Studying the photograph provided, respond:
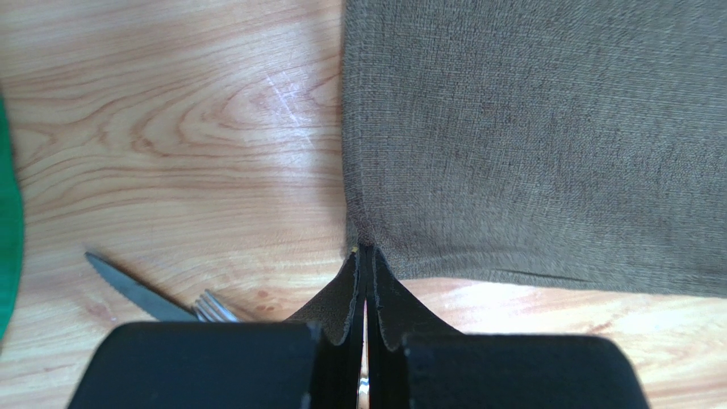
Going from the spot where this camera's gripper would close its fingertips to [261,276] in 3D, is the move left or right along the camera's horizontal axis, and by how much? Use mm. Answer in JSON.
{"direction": "left", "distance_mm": 55}

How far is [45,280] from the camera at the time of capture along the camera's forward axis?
189 millimetres

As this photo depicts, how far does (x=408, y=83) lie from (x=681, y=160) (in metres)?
0.124

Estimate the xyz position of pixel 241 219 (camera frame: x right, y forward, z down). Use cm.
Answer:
(-6.0, 17.2, 0.5)

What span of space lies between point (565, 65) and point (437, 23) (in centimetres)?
5.2

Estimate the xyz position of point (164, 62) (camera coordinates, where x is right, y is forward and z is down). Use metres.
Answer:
(-0.075, 0.135, -0.054)

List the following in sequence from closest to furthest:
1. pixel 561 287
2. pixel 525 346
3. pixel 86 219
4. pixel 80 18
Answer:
1. pixel 525 346
2. pixel 80 18
3. pixel 86 219
4. pixel 561 287

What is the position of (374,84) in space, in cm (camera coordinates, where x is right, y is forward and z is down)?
(0.2, 14.0, -4.7)

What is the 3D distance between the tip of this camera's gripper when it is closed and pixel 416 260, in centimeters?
4.1

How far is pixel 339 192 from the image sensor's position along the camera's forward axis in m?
0.166

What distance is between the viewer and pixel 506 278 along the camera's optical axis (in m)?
0.190

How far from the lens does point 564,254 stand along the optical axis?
18.4 cm

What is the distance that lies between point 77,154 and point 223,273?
8.2cm

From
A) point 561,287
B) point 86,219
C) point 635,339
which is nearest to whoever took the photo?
point 86,219

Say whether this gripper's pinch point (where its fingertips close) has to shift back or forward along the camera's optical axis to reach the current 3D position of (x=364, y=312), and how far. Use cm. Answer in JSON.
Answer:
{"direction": "back", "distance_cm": 6.3}

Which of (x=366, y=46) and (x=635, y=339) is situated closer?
(x=366, y=46)

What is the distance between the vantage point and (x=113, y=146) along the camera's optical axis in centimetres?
15.1

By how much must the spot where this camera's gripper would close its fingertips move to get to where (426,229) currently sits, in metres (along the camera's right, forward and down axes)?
(0.027, 0.022, -0.009)

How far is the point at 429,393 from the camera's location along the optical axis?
0.029 m

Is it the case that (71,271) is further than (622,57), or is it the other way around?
(71,271)

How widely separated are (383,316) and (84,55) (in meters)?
0.143

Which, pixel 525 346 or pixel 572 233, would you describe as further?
pixel 572 233

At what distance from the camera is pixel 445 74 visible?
0.138 m

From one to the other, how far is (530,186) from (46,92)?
0.198 meters

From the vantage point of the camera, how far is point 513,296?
20.2 centimetres

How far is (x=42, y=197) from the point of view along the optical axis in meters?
0.163
